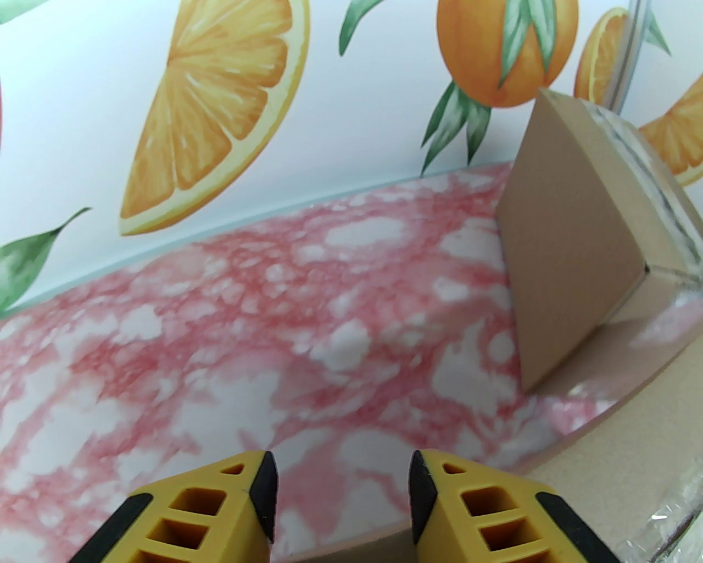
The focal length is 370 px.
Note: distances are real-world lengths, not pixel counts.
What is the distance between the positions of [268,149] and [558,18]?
439 millimetres

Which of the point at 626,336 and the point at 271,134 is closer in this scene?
the point at 626,336

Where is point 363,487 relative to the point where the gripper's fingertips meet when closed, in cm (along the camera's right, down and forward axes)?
(2.0, 9.6, 13.7)

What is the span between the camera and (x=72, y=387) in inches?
10.25

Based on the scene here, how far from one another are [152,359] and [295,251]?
0.172m

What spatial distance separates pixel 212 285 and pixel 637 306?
341 mm

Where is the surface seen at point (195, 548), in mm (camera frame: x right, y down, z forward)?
(-33, 59, 61)

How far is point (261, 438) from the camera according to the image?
0.821ft

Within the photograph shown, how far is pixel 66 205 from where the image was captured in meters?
0.295

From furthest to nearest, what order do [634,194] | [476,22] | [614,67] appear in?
[614,67] → [476,22] → [634,194]

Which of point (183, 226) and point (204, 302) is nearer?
point (204, 302)

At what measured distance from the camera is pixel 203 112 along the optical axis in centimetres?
30.2

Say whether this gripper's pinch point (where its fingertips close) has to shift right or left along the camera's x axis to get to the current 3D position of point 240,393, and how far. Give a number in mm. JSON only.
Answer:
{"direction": "left", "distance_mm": 73}

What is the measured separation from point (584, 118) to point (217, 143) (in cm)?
34.5

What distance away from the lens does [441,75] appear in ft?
1.195

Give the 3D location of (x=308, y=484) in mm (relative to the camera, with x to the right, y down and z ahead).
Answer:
(-23, 140, 230)

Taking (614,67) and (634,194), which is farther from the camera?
(614,67)

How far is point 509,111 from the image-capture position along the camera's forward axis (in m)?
0.441

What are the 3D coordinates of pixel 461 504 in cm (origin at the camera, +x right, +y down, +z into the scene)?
(2.4, 4.5, 6.2)

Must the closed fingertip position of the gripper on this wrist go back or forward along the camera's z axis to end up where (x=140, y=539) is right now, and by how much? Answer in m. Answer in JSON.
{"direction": "back", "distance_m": 0.046}

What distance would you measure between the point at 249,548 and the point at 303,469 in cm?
19.2

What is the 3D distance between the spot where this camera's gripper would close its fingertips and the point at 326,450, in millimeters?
171

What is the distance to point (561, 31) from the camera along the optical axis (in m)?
0.348

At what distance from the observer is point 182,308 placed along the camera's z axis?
32.0 centimetres

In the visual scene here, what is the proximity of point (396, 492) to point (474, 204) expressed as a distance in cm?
32.6

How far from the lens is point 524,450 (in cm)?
24.0

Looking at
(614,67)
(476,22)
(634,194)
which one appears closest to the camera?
(634,194)
